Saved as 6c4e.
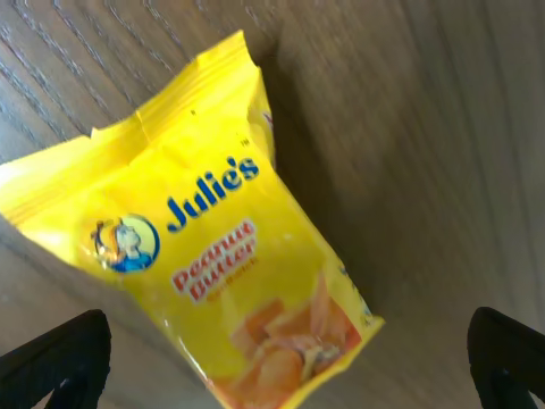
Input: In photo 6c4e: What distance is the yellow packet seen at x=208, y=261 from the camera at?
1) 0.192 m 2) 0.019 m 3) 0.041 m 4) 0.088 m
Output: 4
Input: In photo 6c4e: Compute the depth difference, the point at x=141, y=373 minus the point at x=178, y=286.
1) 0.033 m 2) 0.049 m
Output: 2
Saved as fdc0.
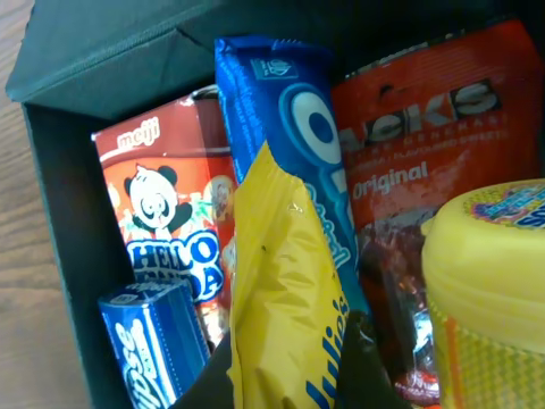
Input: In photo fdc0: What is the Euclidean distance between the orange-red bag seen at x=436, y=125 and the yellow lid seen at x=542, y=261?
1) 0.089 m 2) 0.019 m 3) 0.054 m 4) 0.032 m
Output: 1
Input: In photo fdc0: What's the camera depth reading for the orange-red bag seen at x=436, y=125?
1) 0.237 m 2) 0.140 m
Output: 2
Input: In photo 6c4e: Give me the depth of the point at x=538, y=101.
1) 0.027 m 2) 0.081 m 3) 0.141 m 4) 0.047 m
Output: 3
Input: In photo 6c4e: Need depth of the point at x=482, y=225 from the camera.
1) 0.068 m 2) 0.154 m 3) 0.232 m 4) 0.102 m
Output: 2
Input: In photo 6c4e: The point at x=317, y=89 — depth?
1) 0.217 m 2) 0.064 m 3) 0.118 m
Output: 3
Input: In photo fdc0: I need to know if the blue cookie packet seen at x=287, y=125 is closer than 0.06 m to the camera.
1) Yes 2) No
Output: 2
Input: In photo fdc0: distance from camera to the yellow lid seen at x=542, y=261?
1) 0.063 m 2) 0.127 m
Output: 1
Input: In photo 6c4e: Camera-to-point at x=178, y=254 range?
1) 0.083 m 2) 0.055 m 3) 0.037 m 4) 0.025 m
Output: 1
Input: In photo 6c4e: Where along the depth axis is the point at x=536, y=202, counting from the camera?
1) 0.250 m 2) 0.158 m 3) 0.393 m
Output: 2
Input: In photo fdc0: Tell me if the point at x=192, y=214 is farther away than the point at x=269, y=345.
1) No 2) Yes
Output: 2
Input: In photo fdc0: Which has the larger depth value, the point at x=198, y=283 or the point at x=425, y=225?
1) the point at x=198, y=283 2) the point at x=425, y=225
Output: 1
